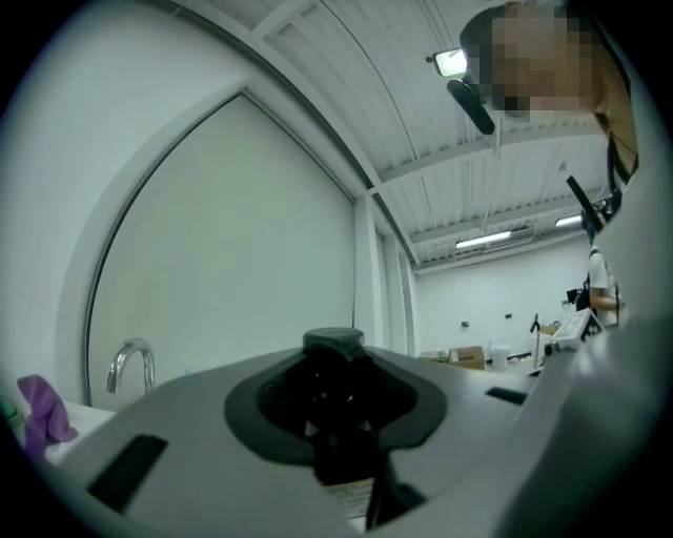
Q1. depth of the spot at [308, 131]
[centimetres] A rough figure will do. Number only.
A1. 109

Q2. Range to the spot at [390, 331] in centimetres? A rough figure will do. Number only.
A2. 205

Q3. Work out which of the spot at [188, 259] and the spot at [255, 260] is closer to the camera.
A3. spot at [188, 259]

